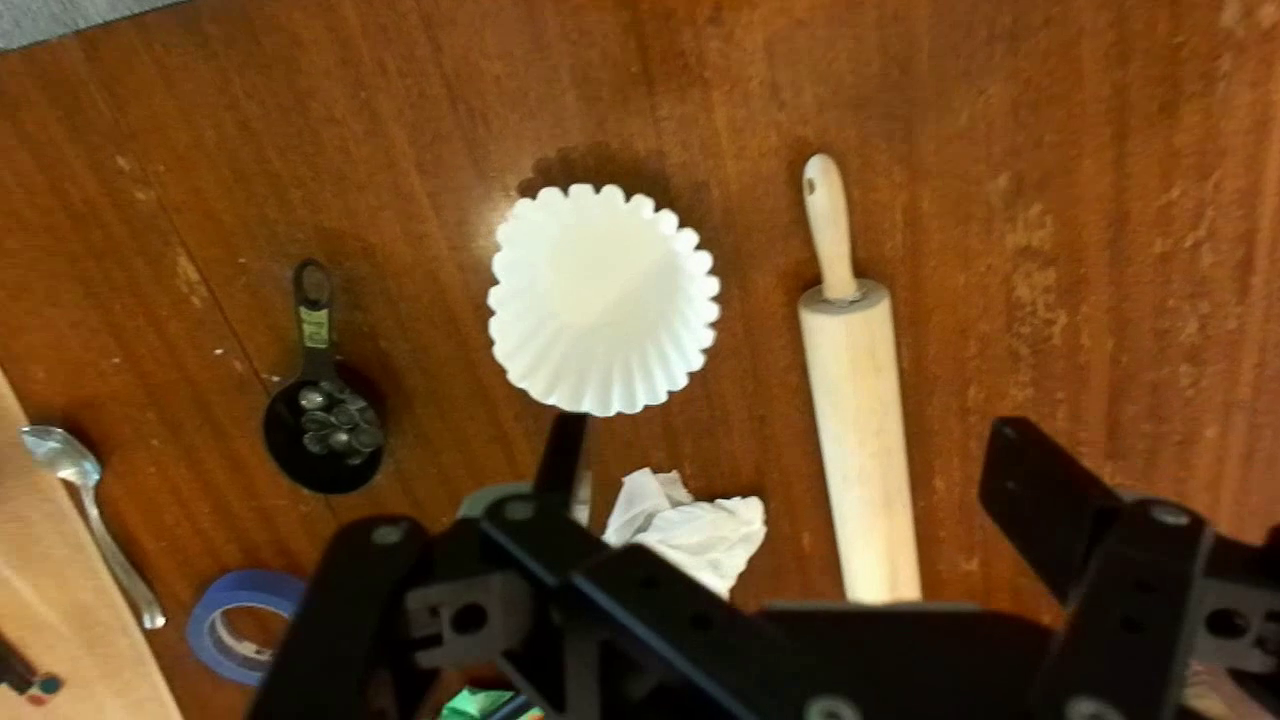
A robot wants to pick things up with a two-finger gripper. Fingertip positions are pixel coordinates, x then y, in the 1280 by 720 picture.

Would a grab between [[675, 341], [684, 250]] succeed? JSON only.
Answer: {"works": false, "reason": "too_narrow"}

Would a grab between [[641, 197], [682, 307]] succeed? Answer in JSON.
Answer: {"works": false, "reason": "too_narrow"}

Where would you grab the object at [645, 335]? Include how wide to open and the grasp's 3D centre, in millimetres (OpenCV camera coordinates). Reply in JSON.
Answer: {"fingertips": [[631, 295], [728, 299]], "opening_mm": 63, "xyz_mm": [23, -43, 473]}

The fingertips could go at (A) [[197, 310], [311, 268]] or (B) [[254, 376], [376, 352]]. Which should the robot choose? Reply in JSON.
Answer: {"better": "B", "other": "finger_hits_object"}

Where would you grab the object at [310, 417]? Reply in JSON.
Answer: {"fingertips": [[256, 402], [371, 363]]}

